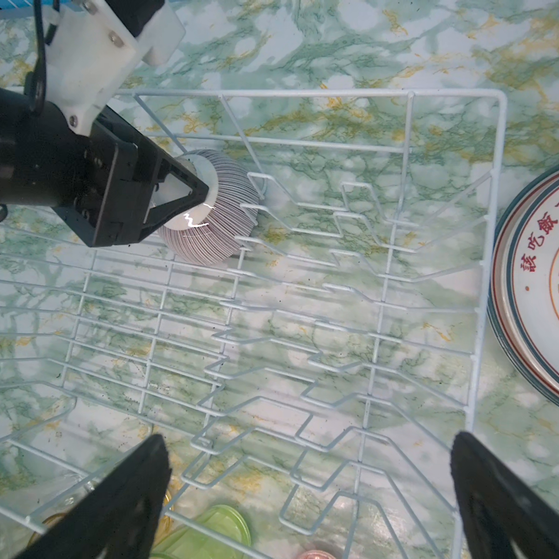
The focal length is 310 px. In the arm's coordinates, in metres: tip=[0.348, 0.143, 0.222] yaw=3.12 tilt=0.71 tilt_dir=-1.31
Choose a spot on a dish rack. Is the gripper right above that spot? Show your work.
Dish rack: pixel (297, 359)
Spot straight below the gripper: (357, 375)
Gap right in the picture ≈ -0.058 m
Gap up in the picture ≈ 0.013 m
Picture right, in the arm's axes = (cos(yaw), sin(yaw)) = (cos(3.12), sin(3.12)) = (-1.000, 0.022)
Picture up, in the arm's axes = (-sin(yaw), cos(yaw)) = (-0.022, -1.000)
Move = gap right × picture right + gap up × picture up = -0.058 × (-1.000, 0.022) + 0.013 × (-0.022, -1.000) = (0.058, -0.014) m
Goal = tip + move = (0.348, 0.143) + (0.058, -0.014) = (0.406, 0.129) m
Distance to move = √(0.058² + (-0.014)²) = 0.060 m
Lined up (within 0.02 m)? 0.060 ≥ 0.02, so no
